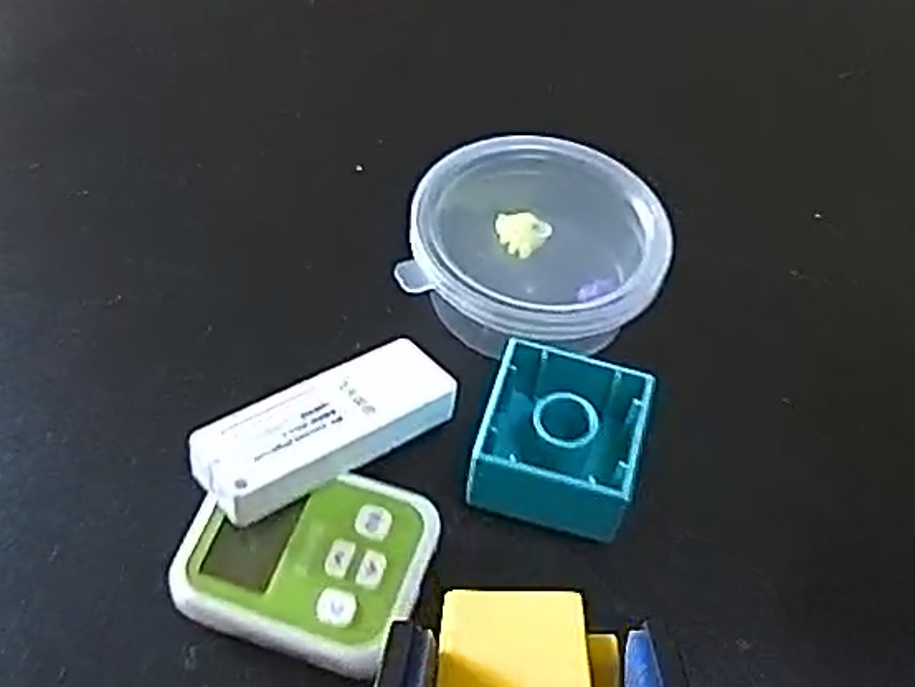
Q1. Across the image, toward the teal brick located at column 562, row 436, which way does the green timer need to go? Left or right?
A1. Right

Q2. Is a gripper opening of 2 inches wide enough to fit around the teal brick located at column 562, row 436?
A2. Yep

